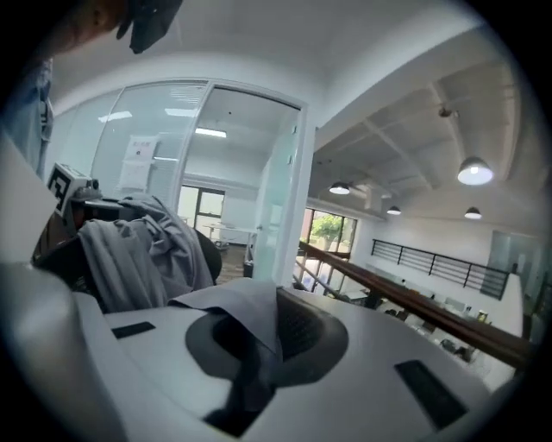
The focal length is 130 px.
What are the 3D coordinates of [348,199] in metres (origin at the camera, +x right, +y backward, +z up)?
(2.539, -4.060, 0.729)

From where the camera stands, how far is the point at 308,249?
1125 mm

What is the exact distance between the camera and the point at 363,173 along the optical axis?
3650 mm

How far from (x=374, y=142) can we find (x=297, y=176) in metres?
2.827

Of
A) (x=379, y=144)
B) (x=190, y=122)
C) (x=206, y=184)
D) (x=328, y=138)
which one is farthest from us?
(x=206, y=184)

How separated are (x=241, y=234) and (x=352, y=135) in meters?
3.972

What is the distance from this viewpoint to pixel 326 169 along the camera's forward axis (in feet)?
12.354

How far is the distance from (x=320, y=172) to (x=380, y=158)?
176.7 cm

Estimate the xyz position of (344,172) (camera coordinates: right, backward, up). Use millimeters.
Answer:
(2248, -3737, 1570)

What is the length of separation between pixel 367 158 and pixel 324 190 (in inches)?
61.58

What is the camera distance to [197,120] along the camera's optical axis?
2.508 ft

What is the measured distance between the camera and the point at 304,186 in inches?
40.65

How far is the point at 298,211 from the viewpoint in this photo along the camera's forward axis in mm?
1039

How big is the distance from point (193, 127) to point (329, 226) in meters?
5.122

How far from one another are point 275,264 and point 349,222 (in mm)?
5197

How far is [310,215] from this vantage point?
474.4 centimetres

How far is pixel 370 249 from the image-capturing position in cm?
506.5

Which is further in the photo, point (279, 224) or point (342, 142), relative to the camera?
point (342, 142)

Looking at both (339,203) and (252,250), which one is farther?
(339,203)

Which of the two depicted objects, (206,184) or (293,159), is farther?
(206,184)

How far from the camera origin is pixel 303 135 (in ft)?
3.242

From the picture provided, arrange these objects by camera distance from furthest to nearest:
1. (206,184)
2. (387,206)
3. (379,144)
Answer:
(387,206) → (206,184) → (379,144)

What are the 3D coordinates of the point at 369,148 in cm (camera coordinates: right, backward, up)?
(231.7, -251.1, 178.2)
